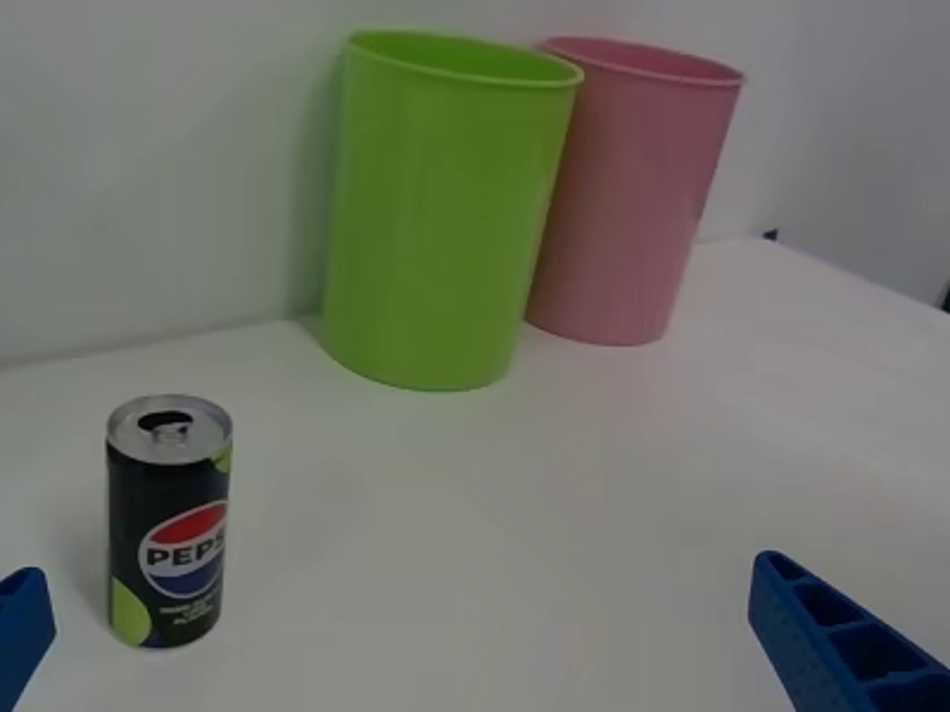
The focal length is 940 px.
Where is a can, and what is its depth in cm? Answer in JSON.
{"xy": [169, 518], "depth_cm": 38.0}
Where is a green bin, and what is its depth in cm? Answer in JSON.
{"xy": [440, 205], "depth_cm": 60.6}
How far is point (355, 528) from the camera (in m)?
0.513
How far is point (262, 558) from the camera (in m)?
0.481
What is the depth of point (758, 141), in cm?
100.4
